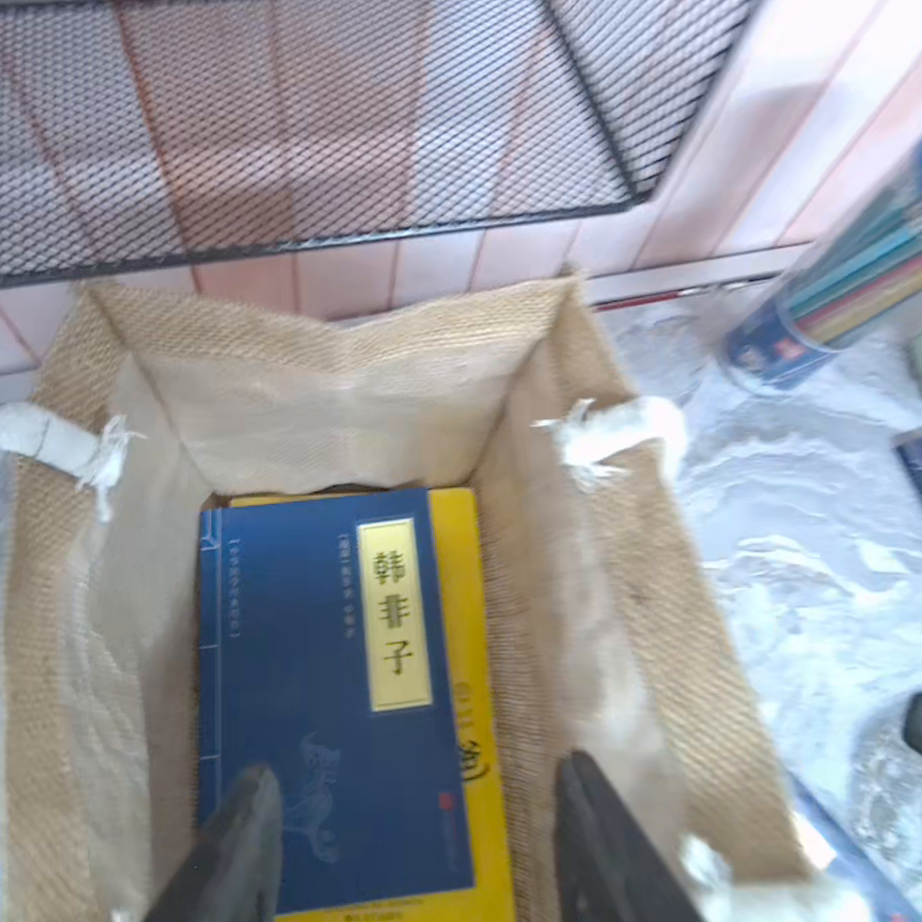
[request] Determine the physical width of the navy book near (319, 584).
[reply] 127mm
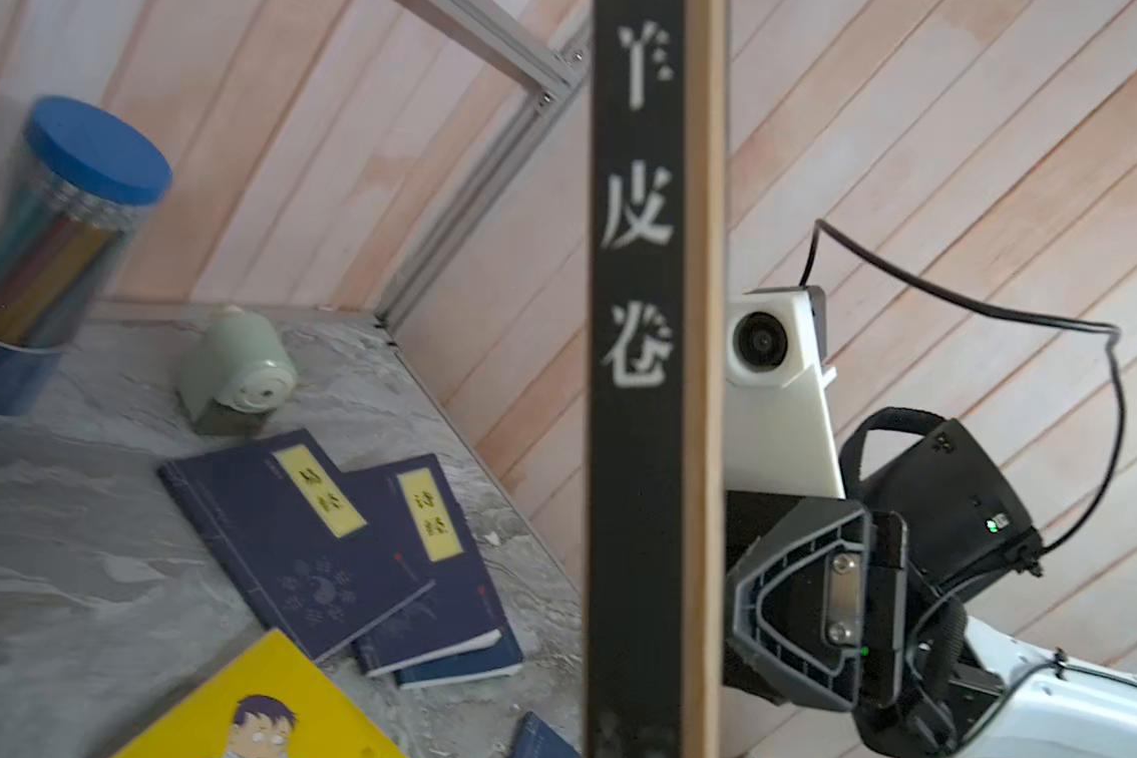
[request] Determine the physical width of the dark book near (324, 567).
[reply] 111mm
